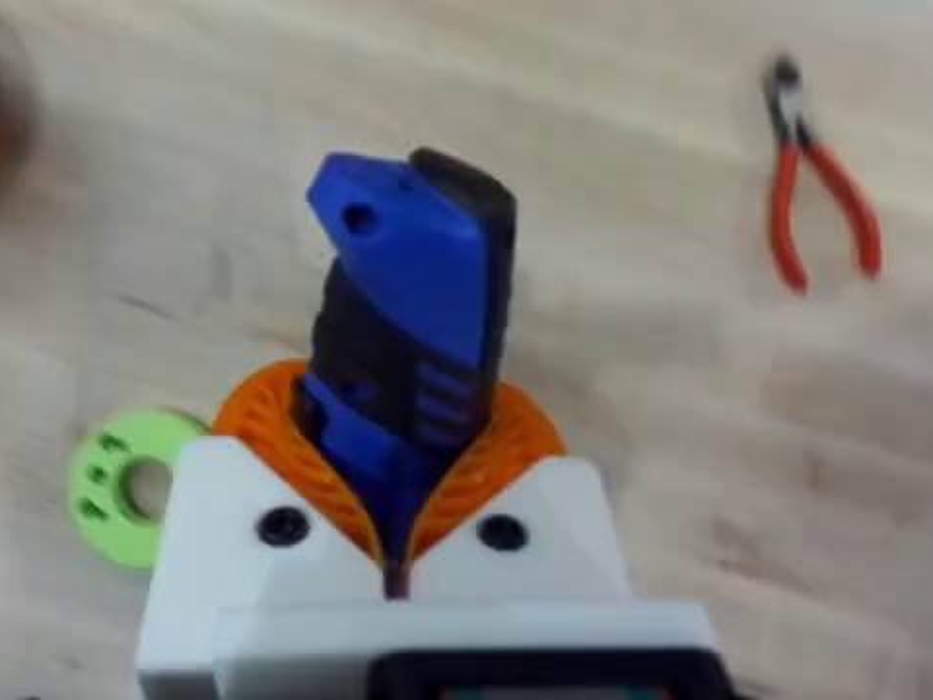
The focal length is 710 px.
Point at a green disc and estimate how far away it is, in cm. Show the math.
Location: (140, 438)
Edge pixels: (97, 551), (151, 411)
Apparent span = √((151 - 97)² + (551 - 411)²) = 150 px
Actual span ≈ 8.5 cm
Distance = focal length × actual span / apparent span = 710 × 8.5 / 150 = 40.2 cm
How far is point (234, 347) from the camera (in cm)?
42.8
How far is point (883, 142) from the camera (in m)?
0.425
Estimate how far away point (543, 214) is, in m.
0.428
